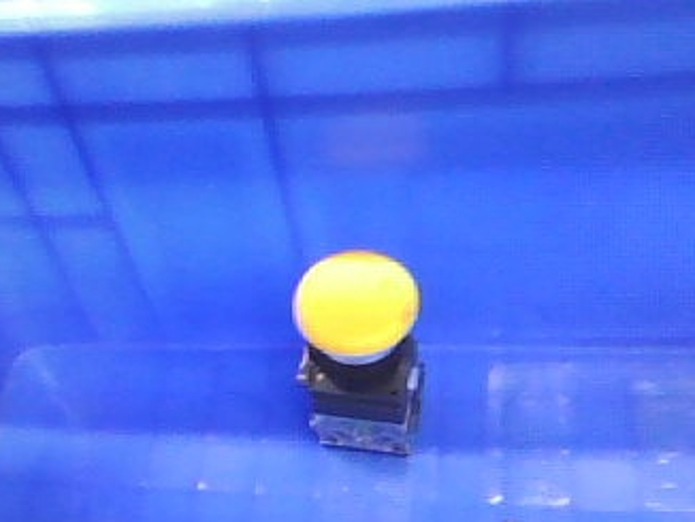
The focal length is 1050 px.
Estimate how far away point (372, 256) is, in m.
0.335
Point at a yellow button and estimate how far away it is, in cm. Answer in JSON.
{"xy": [357, 303], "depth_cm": 32.6}
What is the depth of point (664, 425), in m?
0.367
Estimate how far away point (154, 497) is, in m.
0.392
